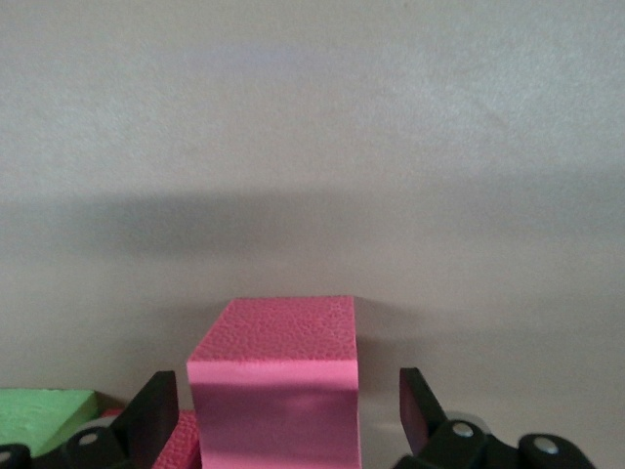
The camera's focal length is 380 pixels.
Which side of the image centre has room free of the green block at (40,419), left or right?
Right.
If this photo were flipped horizontally, would the green block at (40,419) appear on the left or right side of the gripper?
Right.
